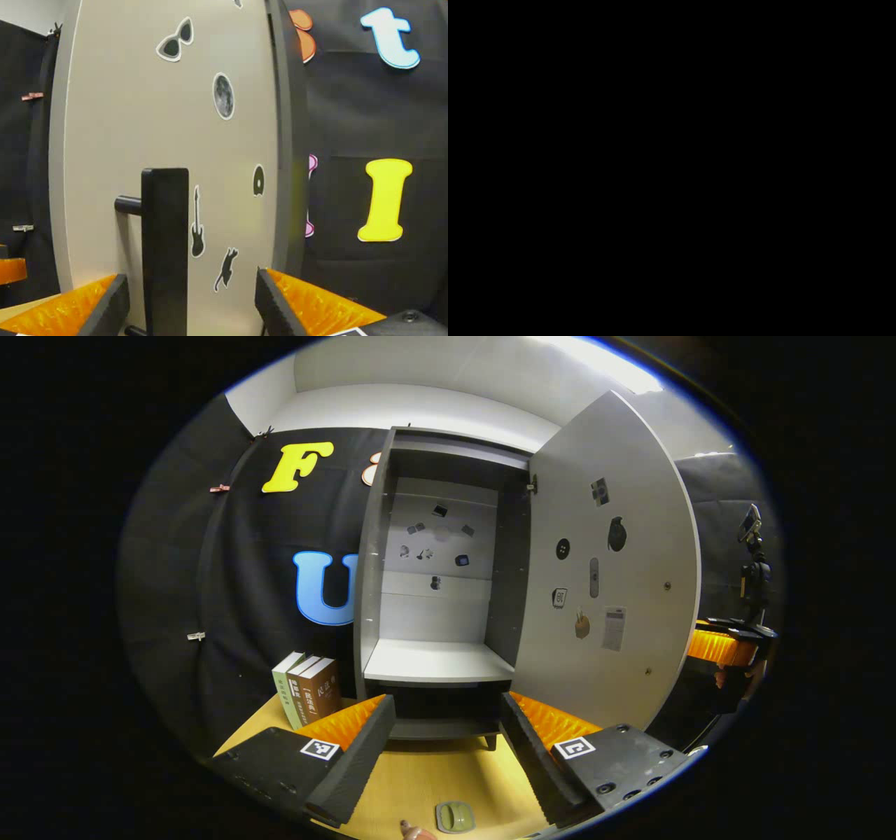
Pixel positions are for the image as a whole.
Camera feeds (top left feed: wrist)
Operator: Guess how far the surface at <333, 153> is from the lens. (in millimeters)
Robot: around 877 millimeters
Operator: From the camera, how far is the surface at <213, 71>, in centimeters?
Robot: around 24.4 centimeters
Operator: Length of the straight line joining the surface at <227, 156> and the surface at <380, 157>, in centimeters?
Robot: around 76.7 centimeters
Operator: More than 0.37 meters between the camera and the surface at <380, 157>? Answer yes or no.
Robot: yes
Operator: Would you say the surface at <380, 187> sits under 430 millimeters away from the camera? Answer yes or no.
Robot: no
